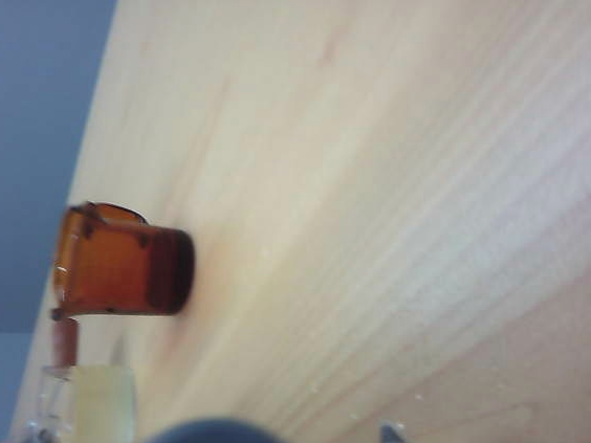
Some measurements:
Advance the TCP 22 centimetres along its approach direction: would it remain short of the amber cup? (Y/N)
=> N.
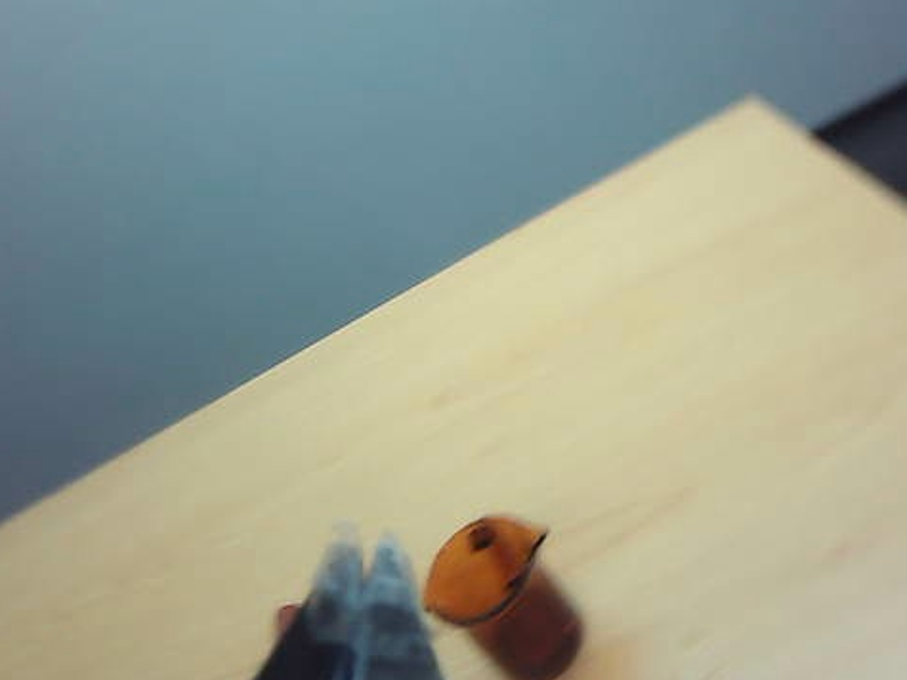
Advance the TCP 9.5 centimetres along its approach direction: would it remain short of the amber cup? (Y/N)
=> Y.
